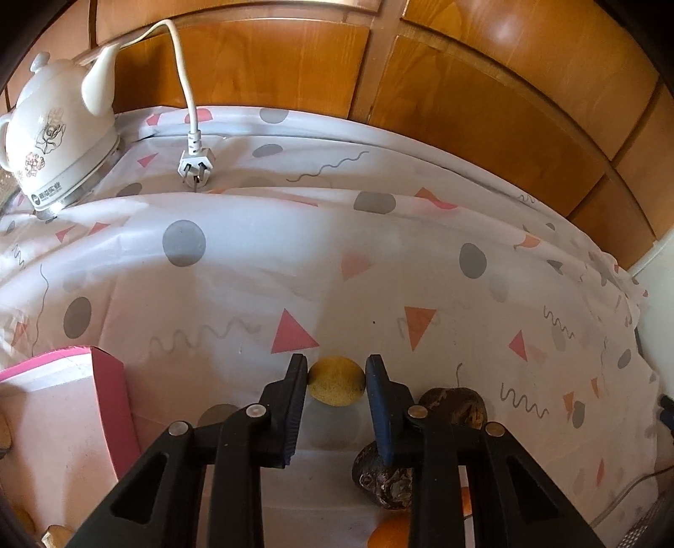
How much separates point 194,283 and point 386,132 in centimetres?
23.7

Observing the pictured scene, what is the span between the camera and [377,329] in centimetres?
15.4

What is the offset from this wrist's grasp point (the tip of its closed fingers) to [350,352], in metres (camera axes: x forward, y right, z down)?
(0.013, 0.009, -0.002)

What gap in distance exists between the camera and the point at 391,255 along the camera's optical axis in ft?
0.590

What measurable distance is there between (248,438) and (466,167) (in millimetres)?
322

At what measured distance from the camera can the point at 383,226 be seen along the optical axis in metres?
0.177

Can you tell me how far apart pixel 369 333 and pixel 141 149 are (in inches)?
12.45

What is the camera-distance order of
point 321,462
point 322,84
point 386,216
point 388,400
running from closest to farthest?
point 388,400, point 321,462, point 386,216, point 322,84

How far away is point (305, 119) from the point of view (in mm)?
223

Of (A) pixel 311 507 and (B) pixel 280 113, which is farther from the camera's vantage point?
(B) pixel 280 113

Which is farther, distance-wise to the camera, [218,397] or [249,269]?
[249,269]

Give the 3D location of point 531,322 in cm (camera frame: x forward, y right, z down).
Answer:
(19.0, 18.4, 2.6)

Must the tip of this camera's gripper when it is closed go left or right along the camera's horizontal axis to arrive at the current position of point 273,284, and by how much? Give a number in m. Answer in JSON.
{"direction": "left", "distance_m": 0.036}

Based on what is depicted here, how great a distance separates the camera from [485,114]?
20.4 centimetres

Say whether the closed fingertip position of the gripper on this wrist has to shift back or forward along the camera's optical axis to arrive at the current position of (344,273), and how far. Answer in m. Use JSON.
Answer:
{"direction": "forward", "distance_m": 0.037}

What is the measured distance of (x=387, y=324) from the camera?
0.158m

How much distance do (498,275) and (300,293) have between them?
0.573 ft

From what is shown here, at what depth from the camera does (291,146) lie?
22.6 centimetres

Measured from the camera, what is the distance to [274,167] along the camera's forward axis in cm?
20.9

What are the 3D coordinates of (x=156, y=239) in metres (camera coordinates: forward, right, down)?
(0.135, -0.115, -0.035)

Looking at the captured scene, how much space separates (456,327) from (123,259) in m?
0.238

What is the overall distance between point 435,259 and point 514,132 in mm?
220

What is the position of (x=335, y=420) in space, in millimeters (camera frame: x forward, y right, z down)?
(122, 0, 65)

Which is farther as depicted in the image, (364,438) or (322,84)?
(322,84)

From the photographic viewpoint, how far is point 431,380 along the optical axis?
14.6cm

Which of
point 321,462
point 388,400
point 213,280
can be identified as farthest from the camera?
point 213,280

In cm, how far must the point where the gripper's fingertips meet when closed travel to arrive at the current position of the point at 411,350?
5.3
